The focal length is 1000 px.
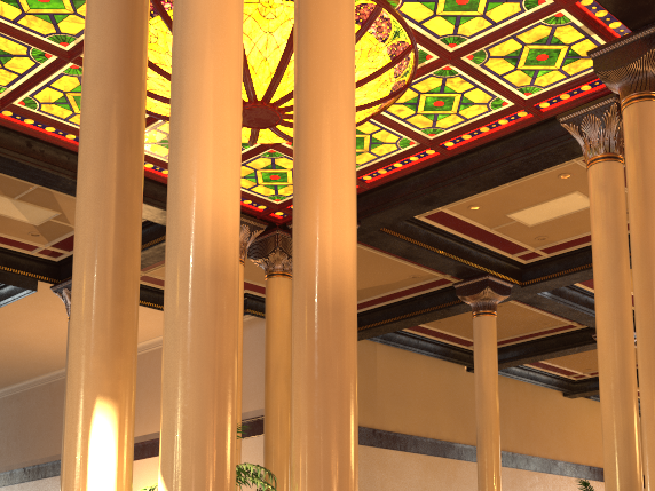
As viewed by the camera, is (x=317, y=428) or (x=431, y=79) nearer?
(x=317, y=428)

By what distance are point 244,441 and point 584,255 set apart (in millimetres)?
6477

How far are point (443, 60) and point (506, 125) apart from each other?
1585 mm

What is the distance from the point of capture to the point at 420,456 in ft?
61.7

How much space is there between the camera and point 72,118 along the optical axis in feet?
35.8

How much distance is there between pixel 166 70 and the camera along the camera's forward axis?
30.2 ft

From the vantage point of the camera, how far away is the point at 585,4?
9.01m

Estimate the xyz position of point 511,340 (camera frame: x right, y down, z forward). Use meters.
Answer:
(3.64, 1.85, 19.42)

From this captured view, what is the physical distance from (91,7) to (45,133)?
5.61 m

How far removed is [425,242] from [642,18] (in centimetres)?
556

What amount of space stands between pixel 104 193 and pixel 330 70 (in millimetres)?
1390

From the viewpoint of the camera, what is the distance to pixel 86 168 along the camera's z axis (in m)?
5.52

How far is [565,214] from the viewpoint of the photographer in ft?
44.1

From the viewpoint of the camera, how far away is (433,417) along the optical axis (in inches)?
763

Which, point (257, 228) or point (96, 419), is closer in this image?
point (96, 419)

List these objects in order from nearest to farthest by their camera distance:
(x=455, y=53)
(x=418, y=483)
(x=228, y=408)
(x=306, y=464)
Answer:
1. (x=228, y=408)
2. (x=306, y=464)
3. (x=455, y=53)
4. (x=418, y=483)

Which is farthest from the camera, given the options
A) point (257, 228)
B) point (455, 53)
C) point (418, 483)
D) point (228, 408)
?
point (418, 483)

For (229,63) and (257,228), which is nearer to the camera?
(229,63)

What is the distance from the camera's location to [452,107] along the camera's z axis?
421 inches

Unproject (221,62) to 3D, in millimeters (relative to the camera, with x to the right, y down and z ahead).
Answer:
(-520, -865, 5068)

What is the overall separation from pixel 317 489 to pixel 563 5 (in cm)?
559

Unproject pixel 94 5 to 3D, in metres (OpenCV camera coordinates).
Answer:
(-1.29, -1.29, 5.86)

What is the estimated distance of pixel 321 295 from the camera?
5.24 metres
